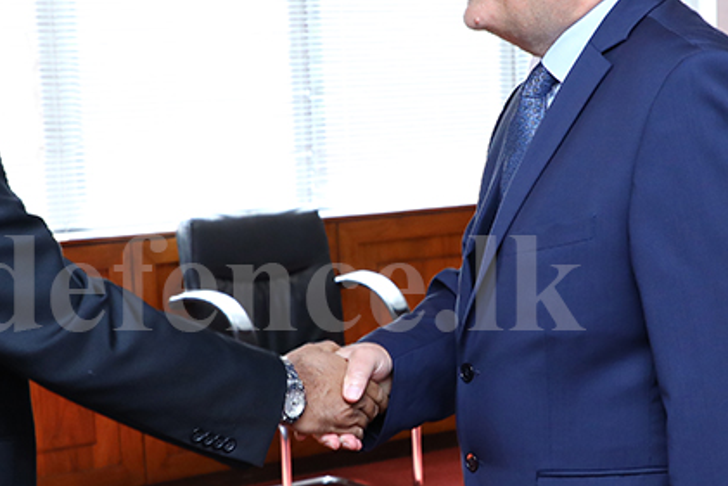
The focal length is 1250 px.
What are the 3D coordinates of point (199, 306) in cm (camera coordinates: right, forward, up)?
(-56, 426, -22)

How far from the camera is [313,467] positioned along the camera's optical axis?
510 centimetres

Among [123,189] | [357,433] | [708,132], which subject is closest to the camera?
[708,132]

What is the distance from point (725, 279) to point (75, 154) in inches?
149

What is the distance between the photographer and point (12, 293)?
1.38 m

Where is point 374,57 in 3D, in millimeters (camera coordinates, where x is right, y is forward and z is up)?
(43, 5438, 804)

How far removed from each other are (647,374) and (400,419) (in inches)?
21.5

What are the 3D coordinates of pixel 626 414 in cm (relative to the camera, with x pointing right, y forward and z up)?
(29, 140, -19)

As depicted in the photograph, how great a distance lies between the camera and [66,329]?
4.69ft

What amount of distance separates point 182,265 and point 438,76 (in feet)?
5.88

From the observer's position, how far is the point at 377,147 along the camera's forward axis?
5479 mm

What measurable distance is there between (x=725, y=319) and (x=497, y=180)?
1.27ft

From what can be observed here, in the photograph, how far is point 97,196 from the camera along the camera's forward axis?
4.84 metres

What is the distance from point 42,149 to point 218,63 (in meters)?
0.83

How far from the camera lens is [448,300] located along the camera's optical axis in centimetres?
201

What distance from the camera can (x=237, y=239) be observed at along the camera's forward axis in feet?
14.4

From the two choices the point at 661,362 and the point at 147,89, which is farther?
the point at 147,89

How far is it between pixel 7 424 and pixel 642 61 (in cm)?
82

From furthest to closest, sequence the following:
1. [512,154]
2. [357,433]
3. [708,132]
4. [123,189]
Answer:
1. [123,189]
2. [357,433]
3. [512,154]
4. [708,132]

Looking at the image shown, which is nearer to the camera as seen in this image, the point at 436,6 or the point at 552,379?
the point at 552,379

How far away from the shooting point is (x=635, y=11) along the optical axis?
1463mm

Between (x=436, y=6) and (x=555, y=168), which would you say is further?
(x=436, y=6)

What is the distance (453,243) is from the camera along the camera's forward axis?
538 centimetres
